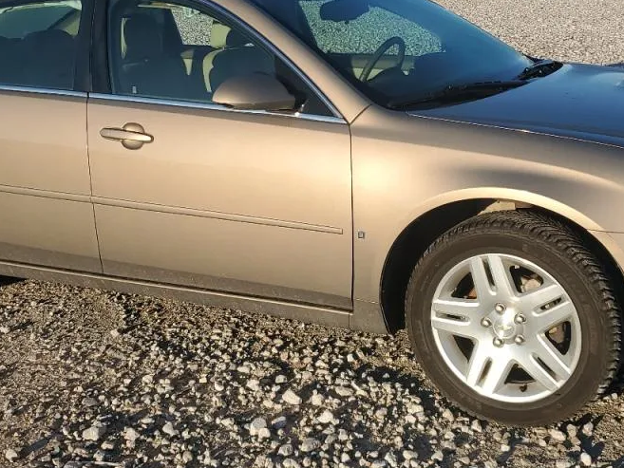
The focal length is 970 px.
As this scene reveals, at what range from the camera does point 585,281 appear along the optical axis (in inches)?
126

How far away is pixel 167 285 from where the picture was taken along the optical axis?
4.16 m

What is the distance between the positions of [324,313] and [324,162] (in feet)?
2.00

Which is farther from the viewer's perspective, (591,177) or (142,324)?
(142,324)

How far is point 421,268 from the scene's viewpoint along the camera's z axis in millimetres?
3495

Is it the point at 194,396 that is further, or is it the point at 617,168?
the point at 194,396

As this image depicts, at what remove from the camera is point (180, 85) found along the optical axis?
13.3 feet

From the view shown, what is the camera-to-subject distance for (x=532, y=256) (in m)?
3.27

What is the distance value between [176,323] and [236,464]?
4.36 feet

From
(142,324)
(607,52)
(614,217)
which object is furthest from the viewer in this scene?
(607,52)

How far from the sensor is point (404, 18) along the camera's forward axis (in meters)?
4.47

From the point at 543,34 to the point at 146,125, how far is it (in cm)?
1206

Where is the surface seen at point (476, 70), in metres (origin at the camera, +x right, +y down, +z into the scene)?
(0.72, -0.71, 4.17)

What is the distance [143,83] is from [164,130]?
12.0 inches

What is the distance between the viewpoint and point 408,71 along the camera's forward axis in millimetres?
3980

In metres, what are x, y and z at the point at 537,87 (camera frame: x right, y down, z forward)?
(0.95, -0.62, 4.02)

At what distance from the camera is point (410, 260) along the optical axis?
3693 millimetres

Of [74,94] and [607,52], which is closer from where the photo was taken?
[74,94]

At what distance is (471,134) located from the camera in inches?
136

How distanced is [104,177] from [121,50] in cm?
57

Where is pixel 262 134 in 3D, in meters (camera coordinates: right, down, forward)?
(-0.19, -0.39, 3.75)

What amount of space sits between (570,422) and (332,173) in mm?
1246

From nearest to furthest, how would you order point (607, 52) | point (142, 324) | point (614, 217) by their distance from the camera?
point (614, 217), point (142, 324), point (607, 52)
